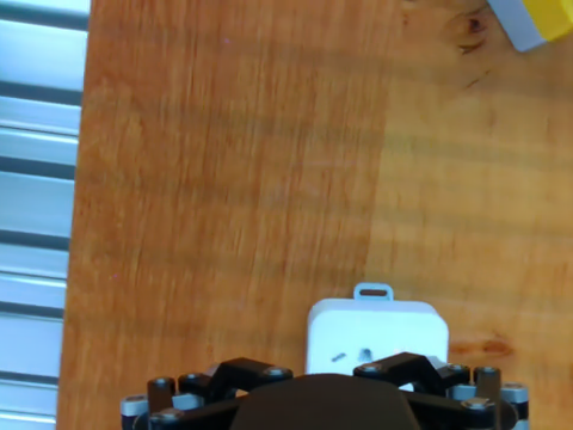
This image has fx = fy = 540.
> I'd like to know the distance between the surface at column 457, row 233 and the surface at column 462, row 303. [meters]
0.041 meters
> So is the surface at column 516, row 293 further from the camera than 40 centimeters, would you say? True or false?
False
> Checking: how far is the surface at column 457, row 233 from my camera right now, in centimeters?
30.1 centimeters
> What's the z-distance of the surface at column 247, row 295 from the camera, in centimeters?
30.7 centimeters
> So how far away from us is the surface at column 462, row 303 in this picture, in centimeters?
30.4 centimeters
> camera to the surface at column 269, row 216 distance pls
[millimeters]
303 millimeters
